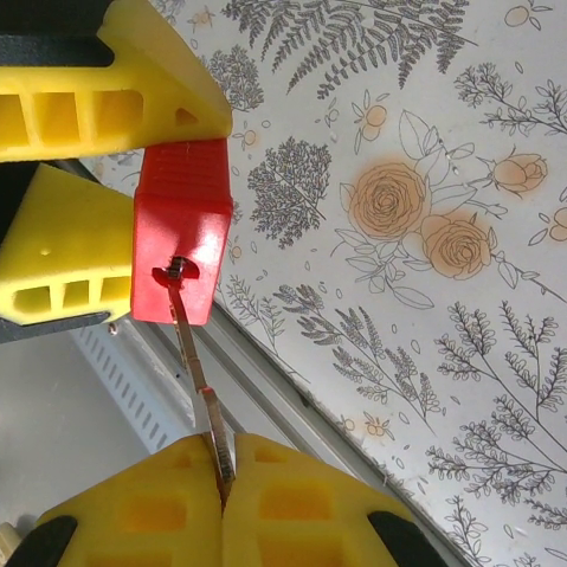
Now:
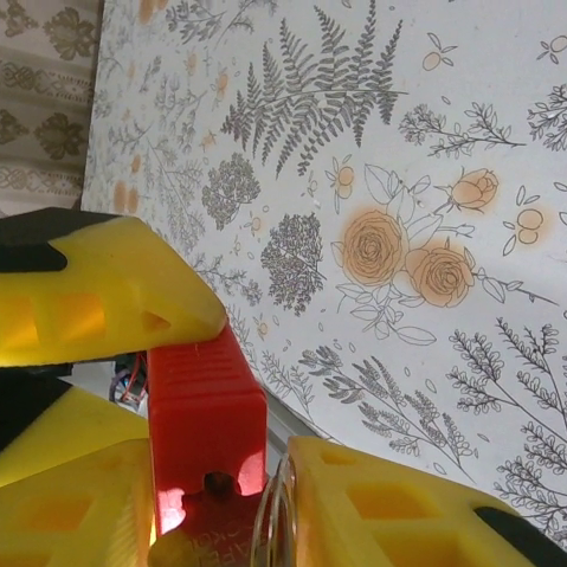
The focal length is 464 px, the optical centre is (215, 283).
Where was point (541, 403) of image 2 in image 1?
[520, 381]
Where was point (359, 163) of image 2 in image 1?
[396, 107]
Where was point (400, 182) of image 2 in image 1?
[439, 142]
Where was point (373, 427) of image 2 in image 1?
[343, 371]
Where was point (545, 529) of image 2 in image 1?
[488, 479]
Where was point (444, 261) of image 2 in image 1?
[465, 234]
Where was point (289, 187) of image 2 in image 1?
[301, 108]
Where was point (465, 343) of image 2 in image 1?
[463, 316]
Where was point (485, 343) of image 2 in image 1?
[483, 321]
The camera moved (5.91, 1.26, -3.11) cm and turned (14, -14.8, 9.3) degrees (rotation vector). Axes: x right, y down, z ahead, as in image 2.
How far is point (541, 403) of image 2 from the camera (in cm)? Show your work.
In image 1: (520, 381)
Lens distortion: small
Without the rotation = (520, 381) rotated by (-14, 14.8, -9.3) degrees = (803, 471)
Disparity in x = 803 - 541 = 262 px
Pixels from centre = 803 - 215 = 588 px
Depth = (focal length × move right - pixels from centre × move ahead) / disparity = (464 × 5.91 - 588 × (-3.11)) / 262 = (2742.24 - (-1828.68)) / 262 = 4570.92 / 262 = 17.4 cm
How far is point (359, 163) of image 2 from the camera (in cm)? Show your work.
In image 1: (396, 107)
Lens distortion: small
Without the rotation = (396, 107) rotated by (-14, 14.8, -9.3) degrees = (507, 175)
Disparity in x = 507 - 359 = 148 px
Pixels from centre = 507 - 215 = 292 px
Depth = (focal length × move right - pixels from centre × move ahead) / disparity = (464 × 5.91 - 292 × (-3.11)) / 148 = (2742.24 - (-908.12)) / 148 = 3650.36 / 148 = 24.7 cm
